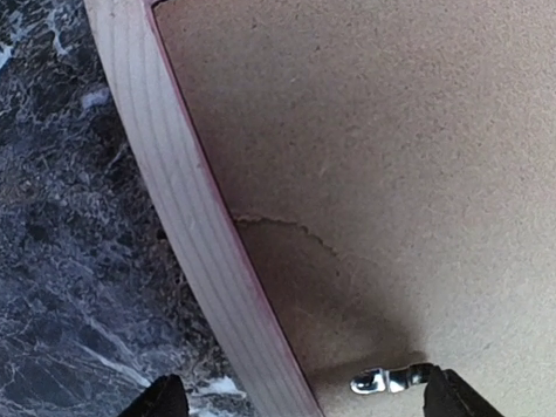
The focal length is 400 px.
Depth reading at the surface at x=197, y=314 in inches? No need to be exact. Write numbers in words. Four inches
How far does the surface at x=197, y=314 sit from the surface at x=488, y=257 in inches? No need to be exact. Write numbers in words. Three inches
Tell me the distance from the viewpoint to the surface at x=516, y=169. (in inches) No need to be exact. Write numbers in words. Four inches
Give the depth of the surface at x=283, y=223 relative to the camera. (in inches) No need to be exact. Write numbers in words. Four inches
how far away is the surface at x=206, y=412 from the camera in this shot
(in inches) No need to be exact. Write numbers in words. Five inches
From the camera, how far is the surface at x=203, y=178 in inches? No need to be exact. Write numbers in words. Four inches
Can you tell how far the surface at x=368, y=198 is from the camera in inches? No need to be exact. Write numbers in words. Four inches
